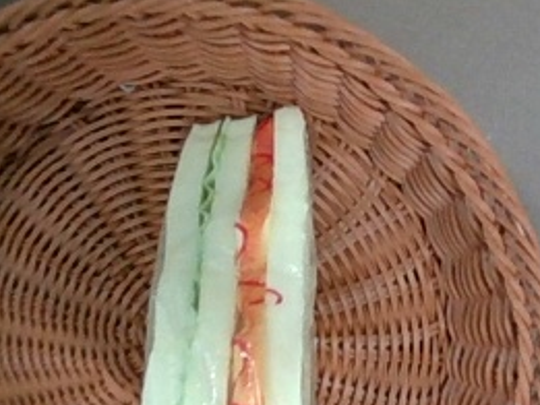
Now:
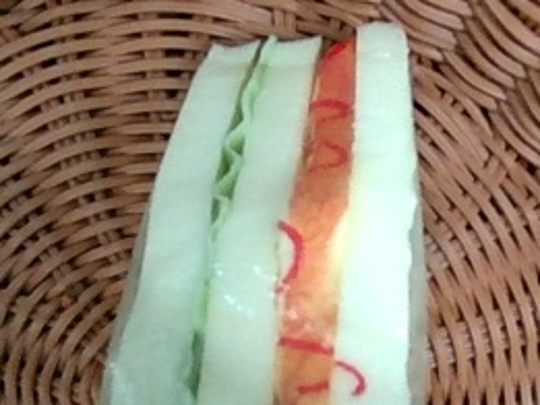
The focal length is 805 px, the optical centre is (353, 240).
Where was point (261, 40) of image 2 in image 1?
[222, 119]
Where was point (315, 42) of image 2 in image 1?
[252, 119]
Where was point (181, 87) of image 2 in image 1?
[178, 149]
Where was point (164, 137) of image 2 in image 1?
[170, 179]
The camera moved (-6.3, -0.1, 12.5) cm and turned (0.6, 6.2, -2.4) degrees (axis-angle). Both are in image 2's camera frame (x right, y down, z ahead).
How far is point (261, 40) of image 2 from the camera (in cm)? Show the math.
Same point in image 1: (222, 119)
Lens distortion: small
With the camera's turn undone = (222, 119) rotated by (-0.6, -6.2, 2.4) degrees = (136, 118)
Shift in x = 136 - 261 = -125 px
Pixels from centre = 136 - 353 = -217 px
Depth = (focal length · move right - pixels from centre · move ahead) / shift = (805 · (-6.3) - (-217) · 12.5) / (-125) = (-5071.5 - (-2712.5)) / (-125) = -2359 / (-125) = 18.9 cm
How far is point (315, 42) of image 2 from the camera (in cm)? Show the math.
Same point in image 1: (252, 119)
Lens distortion: small
With the camera's turn undone = (252, 119) rotated by (-0.6, -6.2, 2.4) degrees = (167, 119)
Shift in x = 167 - 315 = -148 px
Pixels from centre = 167 - 353 = -186 px
Depth = (focal length · move right - pixels from centre · move ahead) / shift = (805 · (-6.3) - (-186) · 12.5) / (-148) = (-5071.5 - (-2325)) / (-148) = -2746.5 / (-148) = 18.6 cm
